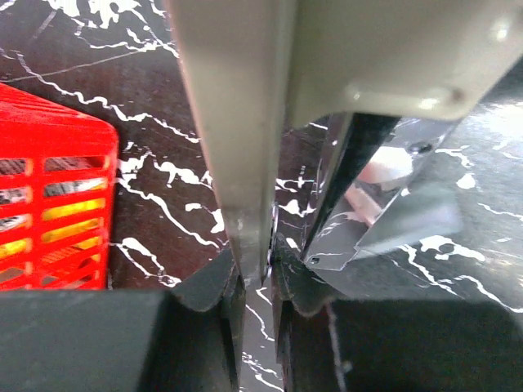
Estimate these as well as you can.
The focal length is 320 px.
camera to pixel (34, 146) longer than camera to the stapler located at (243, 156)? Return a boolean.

True

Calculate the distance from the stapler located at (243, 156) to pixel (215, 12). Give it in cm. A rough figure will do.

It's about 2 cm.

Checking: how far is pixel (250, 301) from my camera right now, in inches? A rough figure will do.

I'd estimate 8 in.

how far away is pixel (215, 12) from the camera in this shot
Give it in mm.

31 mm.

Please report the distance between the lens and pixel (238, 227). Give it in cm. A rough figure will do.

That's 7 cm.

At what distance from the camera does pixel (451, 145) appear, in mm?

Maybe 139 mm.

